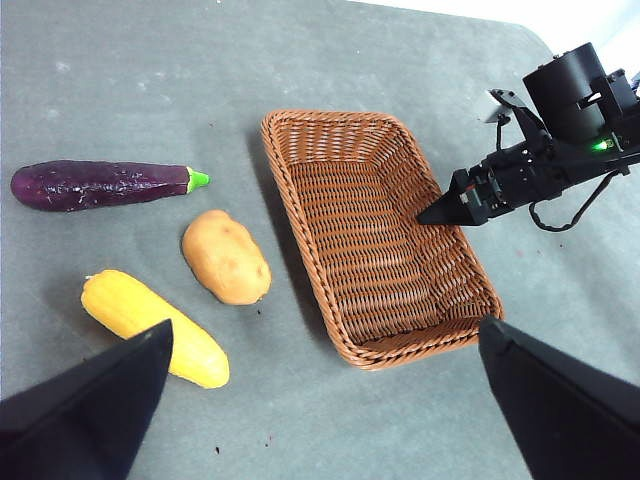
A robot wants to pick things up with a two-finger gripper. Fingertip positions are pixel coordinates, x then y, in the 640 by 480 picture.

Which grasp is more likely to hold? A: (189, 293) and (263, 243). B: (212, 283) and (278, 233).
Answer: A

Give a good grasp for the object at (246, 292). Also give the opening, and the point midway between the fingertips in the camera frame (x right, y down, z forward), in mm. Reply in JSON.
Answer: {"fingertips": [[175, 254], [272, 264]], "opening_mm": 88, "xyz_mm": [-94, 18, 420]}

